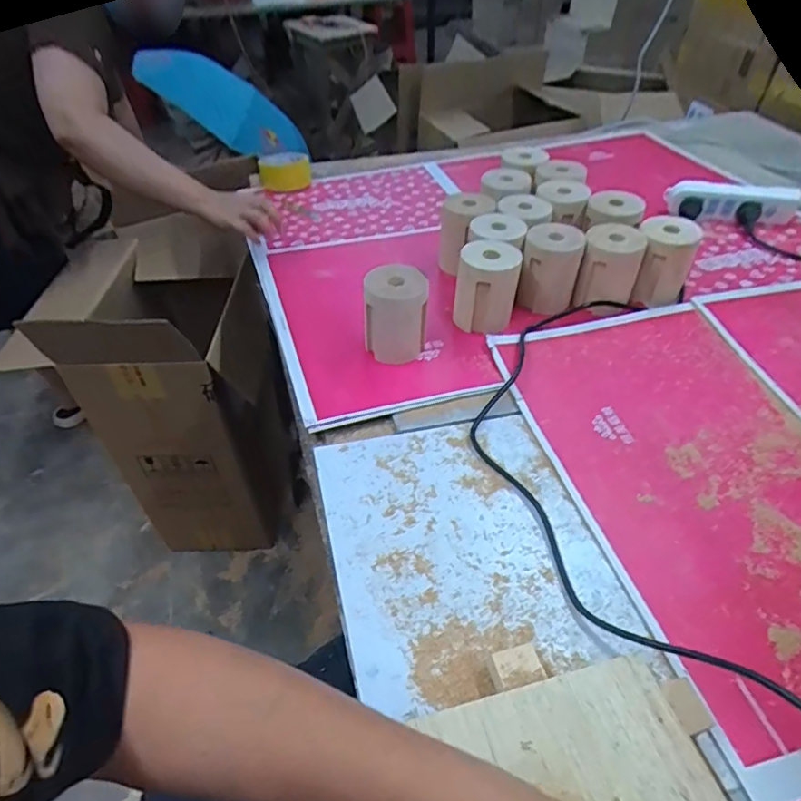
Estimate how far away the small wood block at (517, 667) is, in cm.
44.0
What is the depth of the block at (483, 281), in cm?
73.1
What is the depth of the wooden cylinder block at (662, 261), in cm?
78.2
